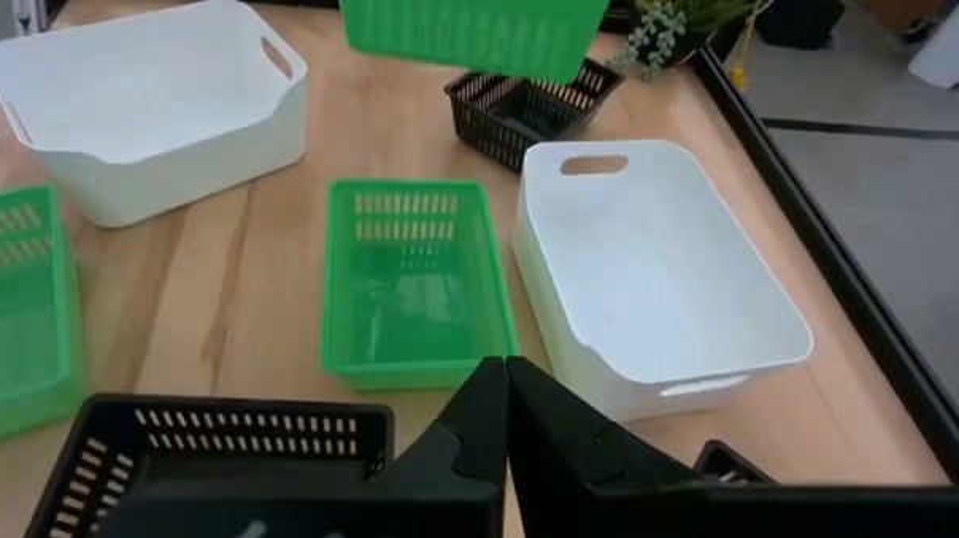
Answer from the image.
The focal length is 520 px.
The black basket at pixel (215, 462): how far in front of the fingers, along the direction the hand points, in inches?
5in
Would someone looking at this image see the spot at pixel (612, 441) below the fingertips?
yes
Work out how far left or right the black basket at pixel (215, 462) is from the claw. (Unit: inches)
left by 6in
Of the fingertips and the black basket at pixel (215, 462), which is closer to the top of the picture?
the fingertips
